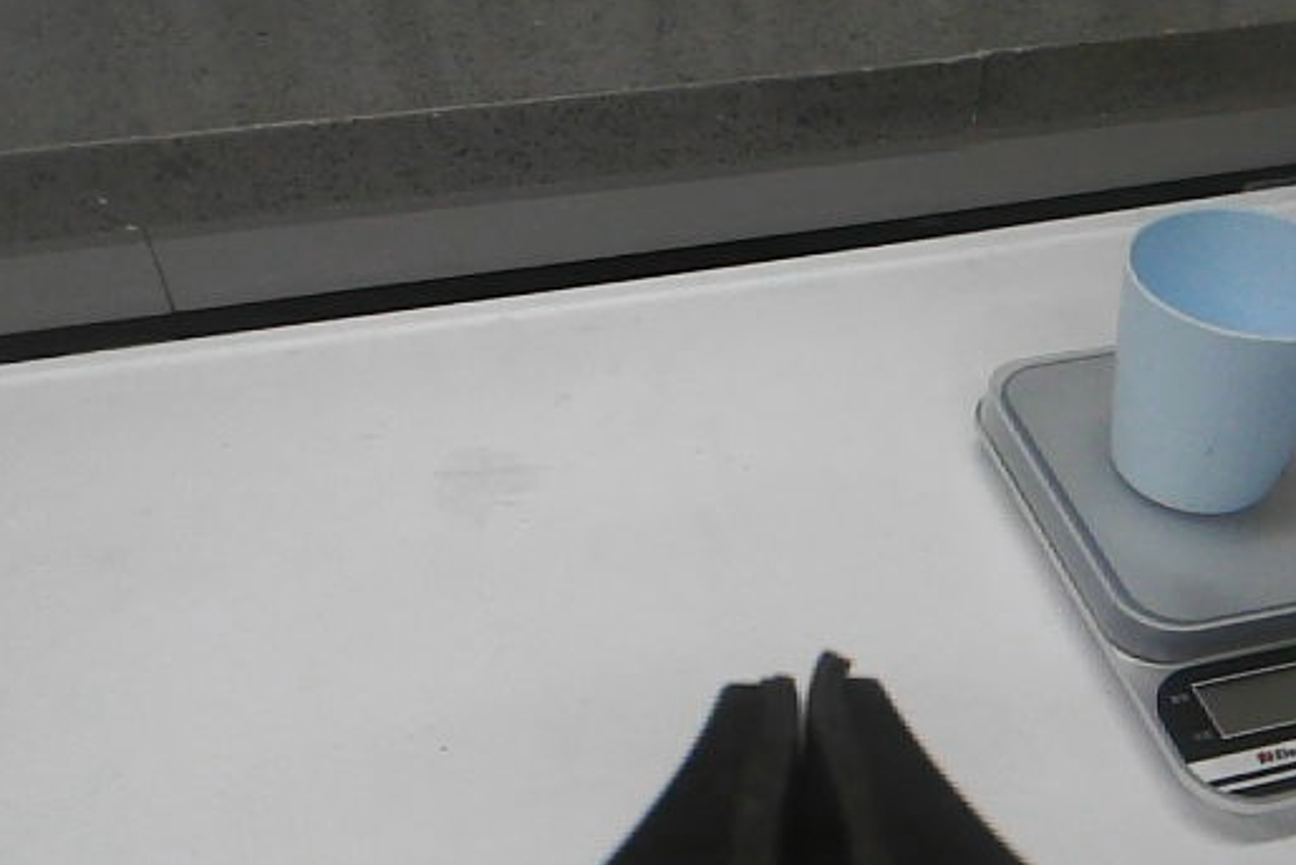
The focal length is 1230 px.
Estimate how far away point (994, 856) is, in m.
0.085
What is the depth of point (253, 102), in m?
0.520
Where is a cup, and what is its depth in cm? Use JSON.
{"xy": [1246, 303], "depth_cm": 42.7}
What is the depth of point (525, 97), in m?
0.528
